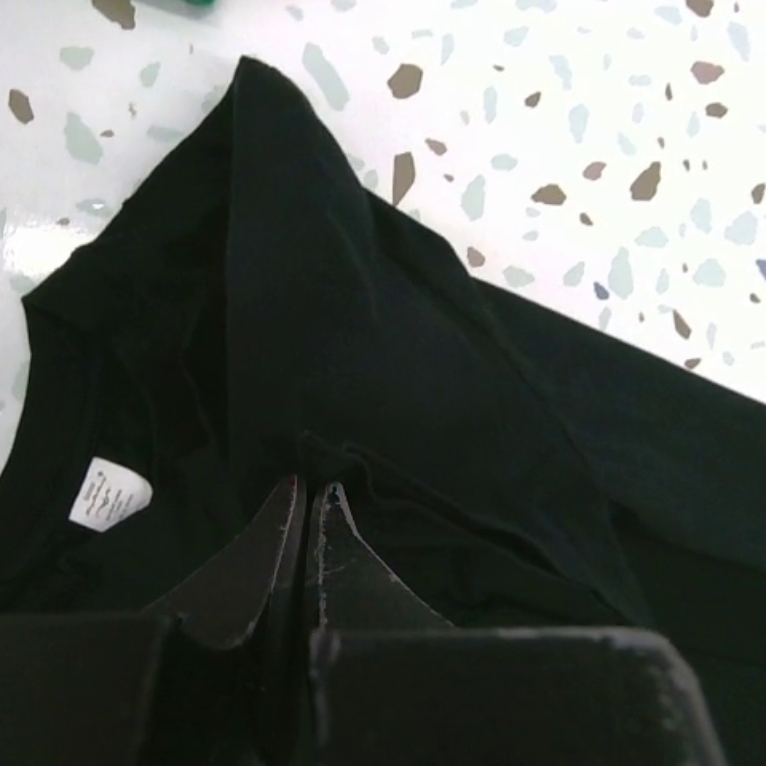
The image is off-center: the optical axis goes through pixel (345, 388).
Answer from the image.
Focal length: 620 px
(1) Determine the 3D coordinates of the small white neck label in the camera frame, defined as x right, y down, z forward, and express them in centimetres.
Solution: [-9.8, 4.5, 26.3]
